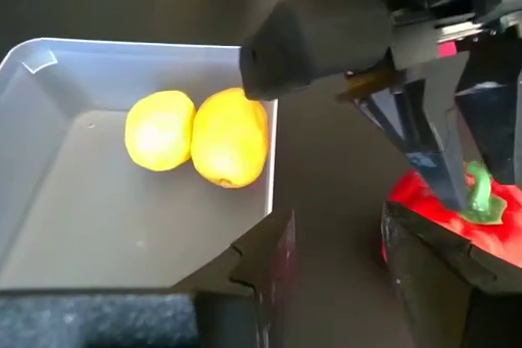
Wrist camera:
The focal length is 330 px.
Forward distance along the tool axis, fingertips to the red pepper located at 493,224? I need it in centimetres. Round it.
Roughly 5 centimetres ahead of the tips.

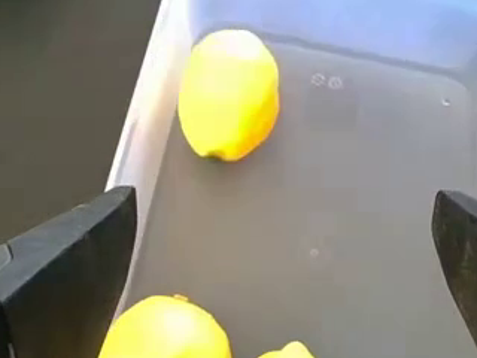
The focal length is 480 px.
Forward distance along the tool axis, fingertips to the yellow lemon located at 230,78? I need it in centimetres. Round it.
Roughly 12 centimetres ahead of the tips.

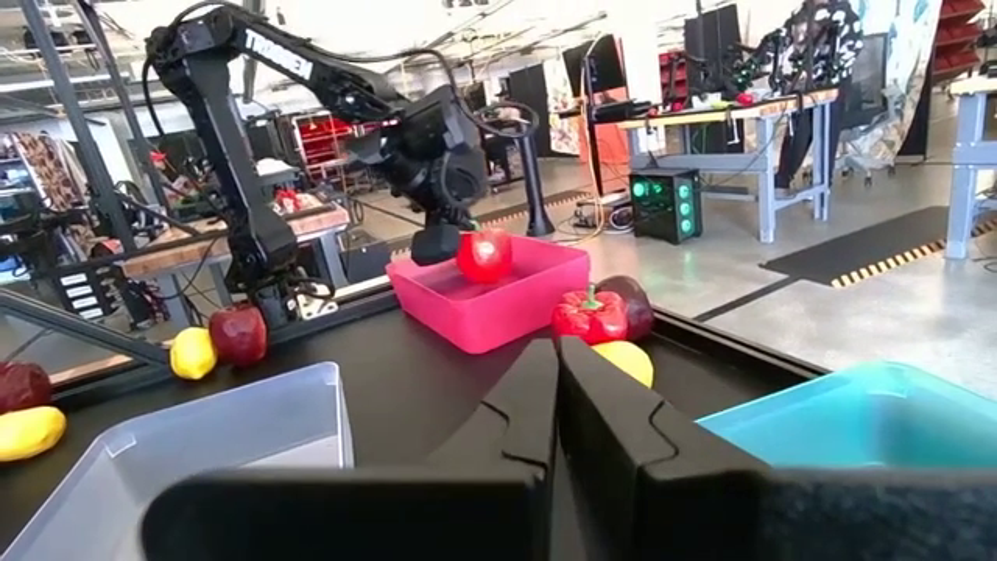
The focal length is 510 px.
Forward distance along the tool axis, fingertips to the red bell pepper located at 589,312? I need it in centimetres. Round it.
Roughly 31 centimetres ahead of the tips.

